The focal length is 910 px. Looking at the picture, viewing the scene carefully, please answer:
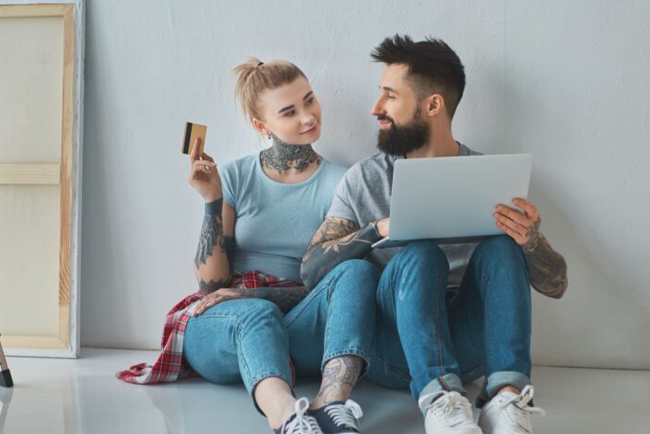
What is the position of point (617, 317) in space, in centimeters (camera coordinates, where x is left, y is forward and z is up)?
(-84, 259, -29)

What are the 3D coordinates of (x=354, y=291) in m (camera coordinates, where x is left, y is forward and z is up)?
(-0.07, 2.14, -0.17)

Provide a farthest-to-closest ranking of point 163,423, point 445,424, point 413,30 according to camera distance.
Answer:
point 413,30 → point 163,423 → point 445,424

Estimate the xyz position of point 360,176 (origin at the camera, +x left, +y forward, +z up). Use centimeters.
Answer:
(-9, 241, 11)

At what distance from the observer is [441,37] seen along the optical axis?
8.50 ft

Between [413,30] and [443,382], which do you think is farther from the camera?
[413,30]

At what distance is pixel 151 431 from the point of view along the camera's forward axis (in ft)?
7.02

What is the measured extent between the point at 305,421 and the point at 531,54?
49.7 inches

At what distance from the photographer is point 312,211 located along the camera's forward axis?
259cm

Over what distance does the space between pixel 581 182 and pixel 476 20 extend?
545 mm

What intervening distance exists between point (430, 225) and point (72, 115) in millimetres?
1298

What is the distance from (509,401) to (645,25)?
117 cm

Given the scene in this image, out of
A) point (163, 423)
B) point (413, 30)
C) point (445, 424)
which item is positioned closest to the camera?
point (445, 424)

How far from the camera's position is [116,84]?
284 cm

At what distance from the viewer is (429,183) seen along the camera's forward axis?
78.7 inches

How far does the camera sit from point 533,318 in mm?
2647

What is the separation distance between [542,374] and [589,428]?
0.47 metres

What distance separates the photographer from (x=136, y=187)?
285cm

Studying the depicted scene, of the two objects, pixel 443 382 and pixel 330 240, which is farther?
pixel 330 240

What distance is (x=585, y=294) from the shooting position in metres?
2.60

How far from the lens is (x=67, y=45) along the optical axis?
9.27ft

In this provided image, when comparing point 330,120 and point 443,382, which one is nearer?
point 443,382

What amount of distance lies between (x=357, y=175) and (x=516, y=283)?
1.88 feet
